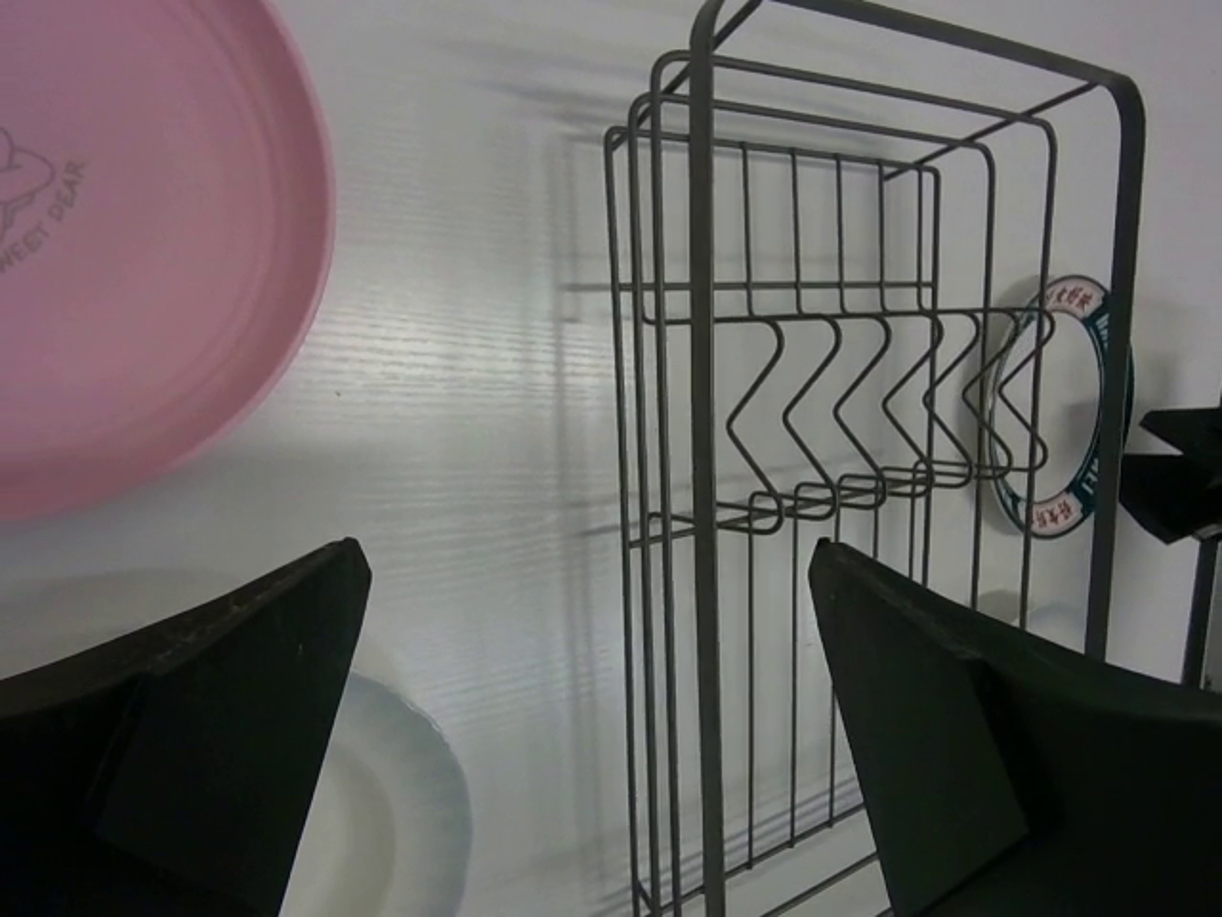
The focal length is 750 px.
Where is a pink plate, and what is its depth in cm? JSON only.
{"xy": [167, 186], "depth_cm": 23.7}
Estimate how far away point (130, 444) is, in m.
0.238
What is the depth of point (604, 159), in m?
0.320
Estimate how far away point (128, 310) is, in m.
0.236
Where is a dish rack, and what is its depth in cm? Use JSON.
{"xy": [816, 228], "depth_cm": 38.4}
